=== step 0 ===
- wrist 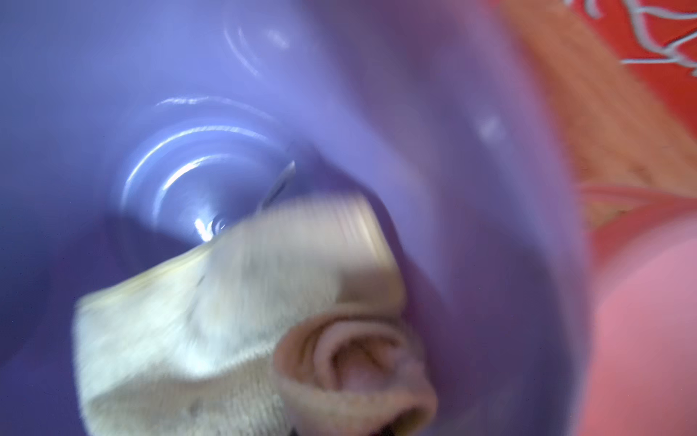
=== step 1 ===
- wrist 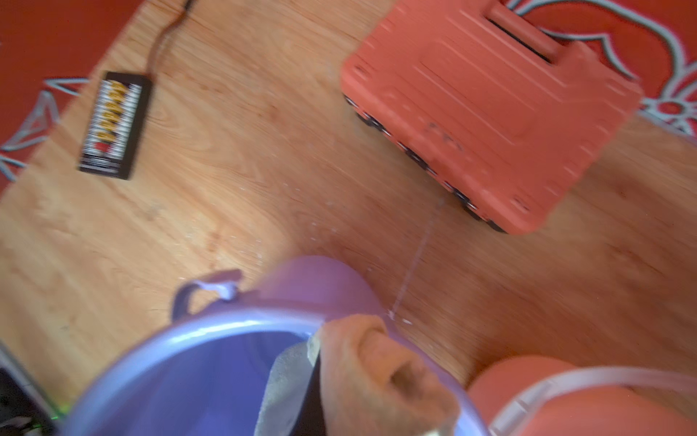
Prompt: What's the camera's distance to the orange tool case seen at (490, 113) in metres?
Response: around 0.256 metres

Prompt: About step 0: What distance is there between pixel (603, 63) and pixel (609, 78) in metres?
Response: around 0.020 metres

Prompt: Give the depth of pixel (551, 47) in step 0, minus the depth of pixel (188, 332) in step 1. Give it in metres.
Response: 0.178 metres

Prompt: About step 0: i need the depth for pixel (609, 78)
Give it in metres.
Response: around 0.314 metres

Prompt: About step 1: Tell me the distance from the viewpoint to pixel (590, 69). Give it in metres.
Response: around 0.251 metres

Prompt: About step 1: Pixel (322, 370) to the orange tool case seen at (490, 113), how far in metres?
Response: around 0.284 metres

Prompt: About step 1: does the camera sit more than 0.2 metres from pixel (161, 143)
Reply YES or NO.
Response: YES

